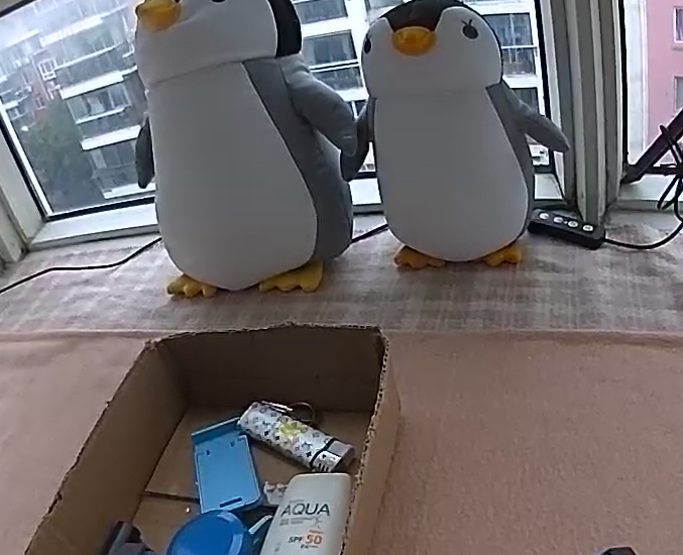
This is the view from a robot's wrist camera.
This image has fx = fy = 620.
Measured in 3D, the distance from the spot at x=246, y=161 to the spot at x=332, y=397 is 20.9 centimetres.
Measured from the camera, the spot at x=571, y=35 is 44.4 centimetres away.
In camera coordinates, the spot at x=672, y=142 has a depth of 44.6 centimetres.
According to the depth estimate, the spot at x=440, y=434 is 36.8 centimetres from the camera.
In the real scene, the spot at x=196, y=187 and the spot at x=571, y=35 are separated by 32.6 centimetres, point to point.
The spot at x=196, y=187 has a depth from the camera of 50.9 centimetres.
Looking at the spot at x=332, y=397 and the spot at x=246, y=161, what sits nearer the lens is the spot at x=332, y=397.
